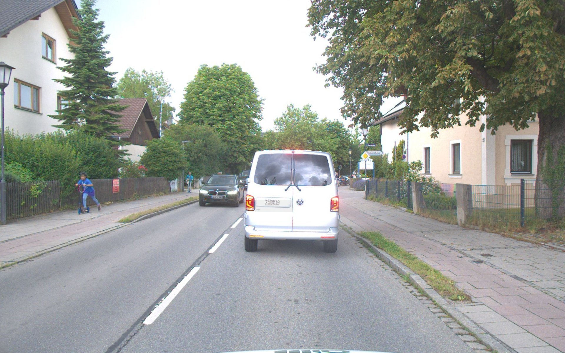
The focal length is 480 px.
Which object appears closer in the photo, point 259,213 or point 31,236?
point 259,213

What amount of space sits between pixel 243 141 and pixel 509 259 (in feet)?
166

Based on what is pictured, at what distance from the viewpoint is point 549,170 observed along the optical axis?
11.5 metres

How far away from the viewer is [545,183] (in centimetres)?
1158

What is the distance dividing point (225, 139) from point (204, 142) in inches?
472

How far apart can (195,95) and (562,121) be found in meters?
50.1

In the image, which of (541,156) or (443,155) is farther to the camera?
(443,155)

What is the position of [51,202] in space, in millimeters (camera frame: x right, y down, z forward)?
(-7934, 938, 16017)

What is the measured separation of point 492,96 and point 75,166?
13751mm

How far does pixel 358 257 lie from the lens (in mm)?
8841

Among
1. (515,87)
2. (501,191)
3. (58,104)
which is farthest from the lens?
(58,104)

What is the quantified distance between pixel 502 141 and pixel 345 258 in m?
13.4

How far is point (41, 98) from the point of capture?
80.2 ft

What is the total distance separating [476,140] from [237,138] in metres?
38.8

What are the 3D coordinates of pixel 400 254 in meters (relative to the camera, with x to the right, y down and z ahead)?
(2.00, 1.36, 8.40)

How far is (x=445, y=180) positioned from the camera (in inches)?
923

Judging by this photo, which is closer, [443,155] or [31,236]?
[31,236]

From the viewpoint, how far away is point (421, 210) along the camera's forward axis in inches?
682

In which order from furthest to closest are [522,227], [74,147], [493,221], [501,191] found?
[74,147], [501,191], [493,221], [522,227]

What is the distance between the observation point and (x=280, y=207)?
28.7 feet

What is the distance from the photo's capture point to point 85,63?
2305 centimetres

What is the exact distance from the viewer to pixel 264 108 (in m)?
61.3

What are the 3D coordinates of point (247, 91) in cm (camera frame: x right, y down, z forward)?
(-505, -994, 5988)
